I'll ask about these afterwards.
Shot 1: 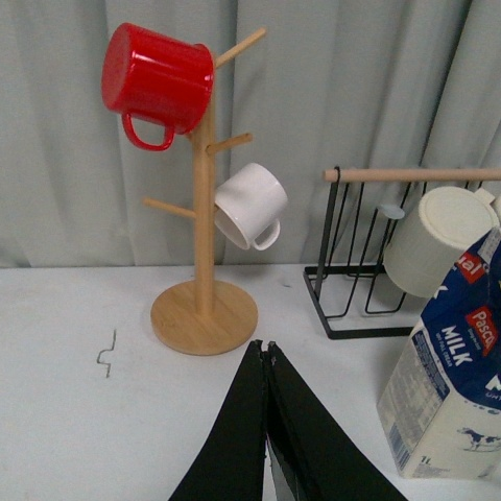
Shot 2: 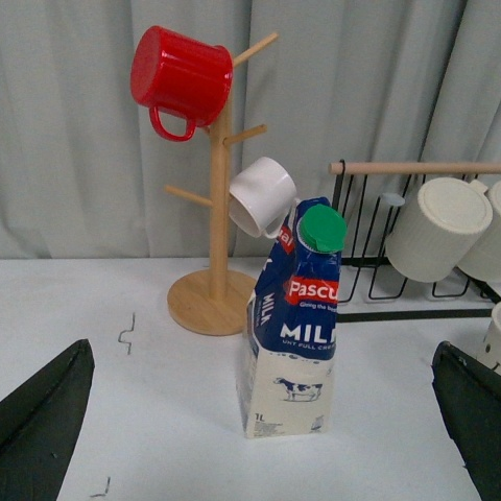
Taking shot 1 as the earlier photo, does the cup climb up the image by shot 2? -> yes
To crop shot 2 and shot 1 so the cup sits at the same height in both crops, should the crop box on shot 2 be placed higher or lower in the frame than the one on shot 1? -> higher
